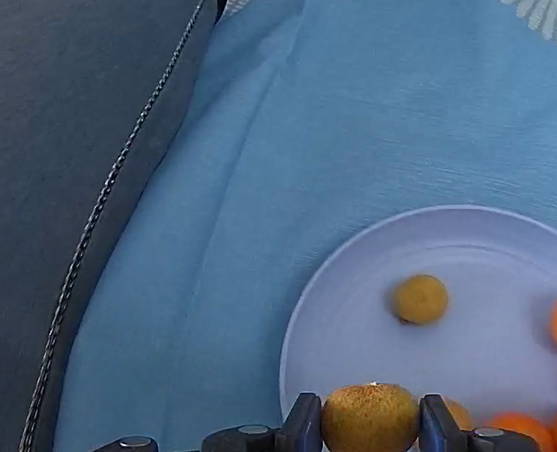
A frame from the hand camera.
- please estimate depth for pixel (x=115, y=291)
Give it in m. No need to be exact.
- Pixel (x=115, y=291) sits about 0.26 m away.
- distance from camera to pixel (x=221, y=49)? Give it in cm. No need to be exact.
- Depth: 41 cm.
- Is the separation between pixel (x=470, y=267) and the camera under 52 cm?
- yes
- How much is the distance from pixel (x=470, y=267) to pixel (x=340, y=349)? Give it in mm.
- About 85 mm, straight-line.
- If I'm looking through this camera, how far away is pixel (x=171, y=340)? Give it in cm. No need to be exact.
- It's about 26 cm away.
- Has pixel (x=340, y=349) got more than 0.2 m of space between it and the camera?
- yes
